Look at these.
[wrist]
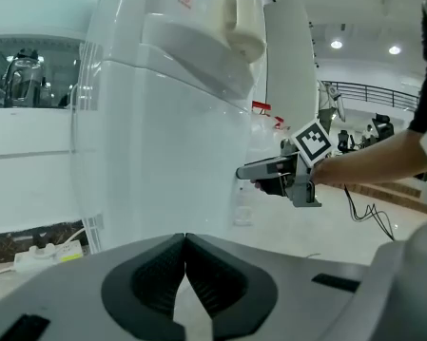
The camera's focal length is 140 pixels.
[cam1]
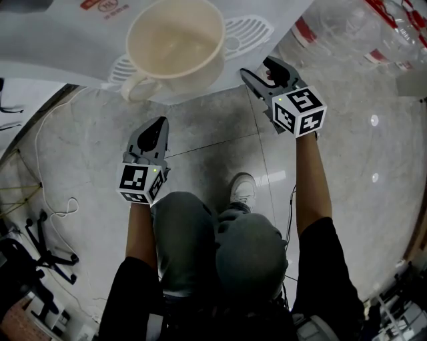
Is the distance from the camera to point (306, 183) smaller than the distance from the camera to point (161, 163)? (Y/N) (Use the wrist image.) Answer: N
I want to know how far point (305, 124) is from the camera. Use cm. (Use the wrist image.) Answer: 106.5 cm
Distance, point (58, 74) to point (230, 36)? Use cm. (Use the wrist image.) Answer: 38.2 cm
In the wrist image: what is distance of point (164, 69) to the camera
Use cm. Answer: 11.3 cm
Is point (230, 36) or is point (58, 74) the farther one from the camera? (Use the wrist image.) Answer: point (58, 74)
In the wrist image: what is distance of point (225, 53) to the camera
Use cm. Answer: 14.3 cm
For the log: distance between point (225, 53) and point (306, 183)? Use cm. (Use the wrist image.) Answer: 25.9 cm
